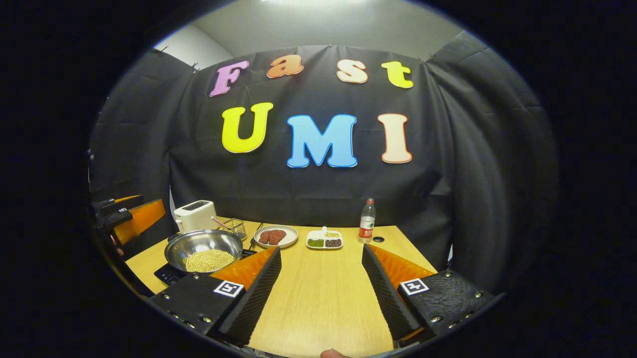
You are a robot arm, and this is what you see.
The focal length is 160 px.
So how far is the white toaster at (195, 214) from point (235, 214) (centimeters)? Estimated: 33.1 cm.
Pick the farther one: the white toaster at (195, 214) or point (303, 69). Point (303, 69), I'd say.
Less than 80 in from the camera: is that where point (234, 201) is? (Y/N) Y
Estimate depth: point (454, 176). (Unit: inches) I'd say 24.2 in.
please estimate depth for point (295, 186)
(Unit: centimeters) I'd say 81.7 cm.
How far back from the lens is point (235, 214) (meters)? Roughly 0.875 m from the viewpoint.
